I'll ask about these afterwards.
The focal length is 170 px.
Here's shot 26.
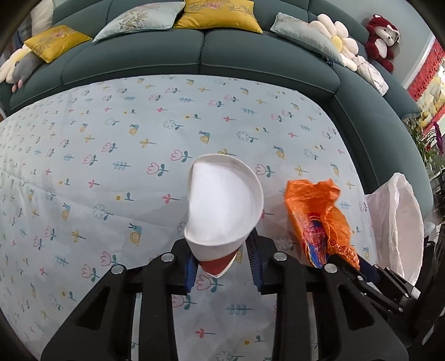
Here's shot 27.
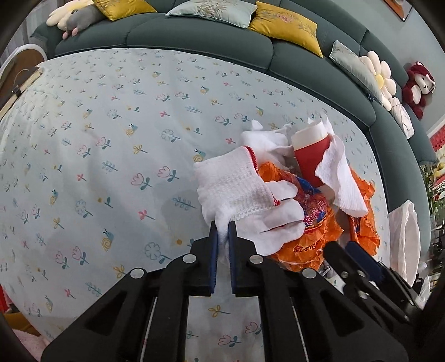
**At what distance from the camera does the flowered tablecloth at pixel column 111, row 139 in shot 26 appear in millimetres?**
Somewhere near 186 millimetres.

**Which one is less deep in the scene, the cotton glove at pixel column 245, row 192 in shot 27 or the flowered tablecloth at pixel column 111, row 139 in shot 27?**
The cotton glove is the nearer one.

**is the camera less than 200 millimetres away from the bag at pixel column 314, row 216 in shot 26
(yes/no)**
Yes

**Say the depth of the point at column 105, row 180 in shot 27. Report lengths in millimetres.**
Somewhere near 157 millimetres.

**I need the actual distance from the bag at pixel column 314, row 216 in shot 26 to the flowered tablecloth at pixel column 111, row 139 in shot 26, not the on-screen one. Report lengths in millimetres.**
~258 millimetres

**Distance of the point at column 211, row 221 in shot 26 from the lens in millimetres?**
78 millimetres, roughly.

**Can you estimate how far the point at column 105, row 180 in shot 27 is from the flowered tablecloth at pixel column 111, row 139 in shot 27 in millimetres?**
About 56 millimetres.

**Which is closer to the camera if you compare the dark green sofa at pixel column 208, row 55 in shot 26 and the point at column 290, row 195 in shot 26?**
The point at column 290, row 195 in shot 26, by the look of it.

